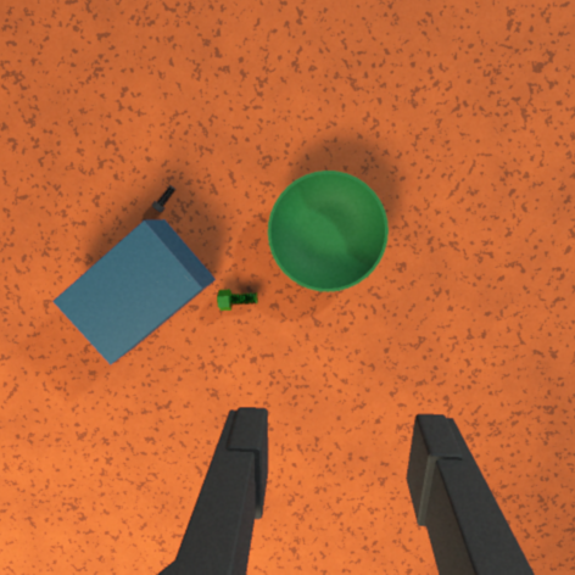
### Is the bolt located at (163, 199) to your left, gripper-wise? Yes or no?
yes

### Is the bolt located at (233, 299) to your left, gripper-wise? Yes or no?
yes

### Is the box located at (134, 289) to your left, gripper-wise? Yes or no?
yes

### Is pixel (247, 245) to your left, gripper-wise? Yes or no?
yes

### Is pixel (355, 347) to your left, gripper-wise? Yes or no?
no

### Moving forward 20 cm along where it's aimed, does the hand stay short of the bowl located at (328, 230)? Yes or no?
yes

